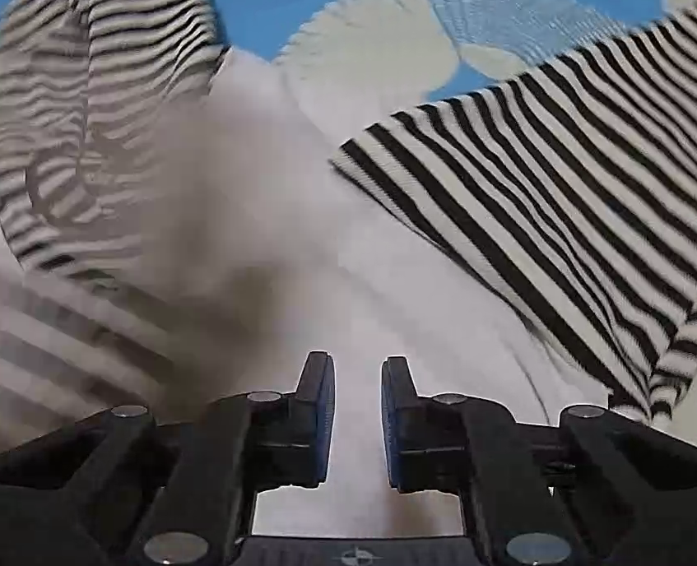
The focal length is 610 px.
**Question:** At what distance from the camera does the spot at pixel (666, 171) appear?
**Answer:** About 29.3 cm

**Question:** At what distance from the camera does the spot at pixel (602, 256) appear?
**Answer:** About 27.9 cm

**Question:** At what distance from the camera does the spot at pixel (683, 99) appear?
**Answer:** About 32.3 cm

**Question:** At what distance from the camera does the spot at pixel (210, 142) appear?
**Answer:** About 35.3 cm

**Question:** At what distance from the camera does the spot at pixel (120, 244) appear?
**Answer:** About 32.4 cm

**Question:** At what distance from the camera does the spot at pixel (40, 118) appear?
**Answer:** About 39.5 cm

